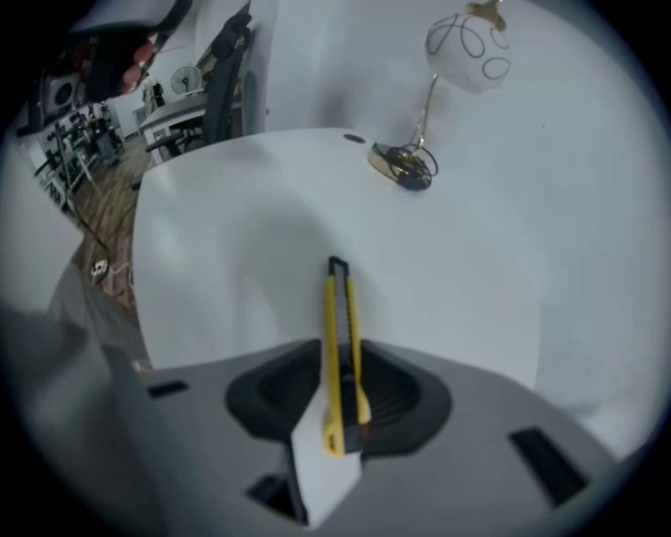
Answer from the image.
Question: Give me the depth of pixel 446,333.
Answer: 151 millimetres

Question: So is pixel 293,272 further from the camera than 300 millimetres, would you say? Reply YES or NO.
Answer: NO

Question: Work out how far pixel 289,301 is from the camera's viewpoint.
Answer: 133 millimetres

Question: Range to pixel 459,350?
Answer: 143 millimetres

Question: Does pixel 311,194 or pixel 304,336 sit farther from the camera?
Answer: Pixel 311,194

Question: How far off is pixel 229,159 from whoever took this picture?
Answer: 221 millimetres

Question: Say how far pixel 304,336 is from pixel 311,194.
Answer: 183 millimetres

